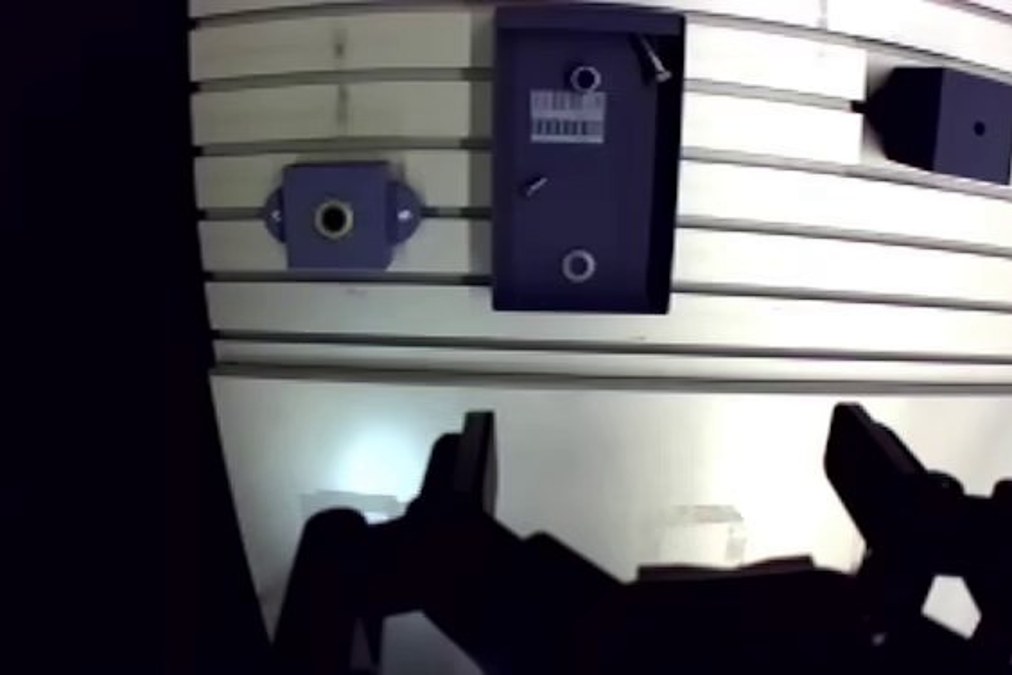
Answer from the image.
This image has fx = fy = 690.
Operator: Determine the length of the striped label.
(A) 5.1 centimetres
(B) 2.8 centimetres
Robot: A
